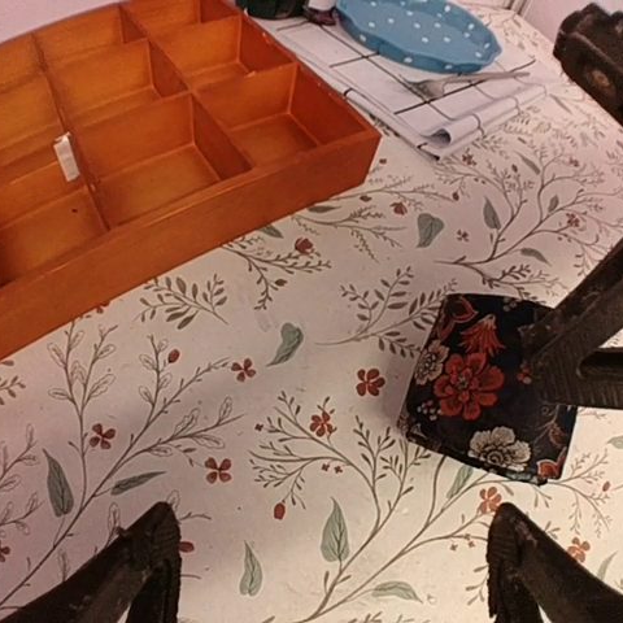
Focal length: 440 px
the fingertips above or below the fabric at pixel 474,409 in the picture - Below.
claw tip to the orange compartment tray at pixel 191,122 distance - 27.2cm.
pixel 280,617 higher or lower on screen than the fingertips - Lower.
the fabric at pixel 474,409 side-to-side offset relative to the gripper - Right by 5.8cm.
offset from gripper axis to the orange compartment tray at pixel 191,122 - Left by 9.9cm, then up by 8.2cm.
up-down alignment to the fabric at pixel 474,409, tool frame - Down by 2.8cm.
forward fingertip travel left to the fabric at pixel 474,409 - 7.8cm.
